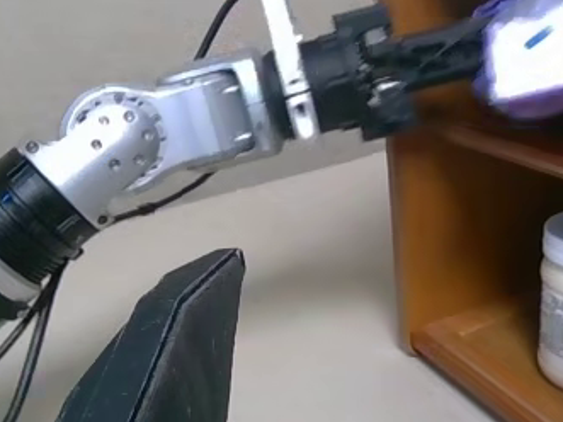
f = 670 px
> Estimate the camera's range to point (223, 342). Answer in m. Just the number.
0.098
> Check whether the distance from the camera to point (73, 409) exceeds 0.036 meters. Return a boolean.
true
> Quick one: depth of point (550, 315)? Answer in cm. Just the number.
38.1
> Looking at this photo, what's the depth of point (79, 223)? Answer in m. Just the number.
0.318
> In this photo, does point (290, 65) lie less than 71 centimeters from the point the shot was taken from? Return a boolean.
true
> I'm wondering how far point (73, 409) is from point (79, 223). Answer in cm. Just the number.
25.6
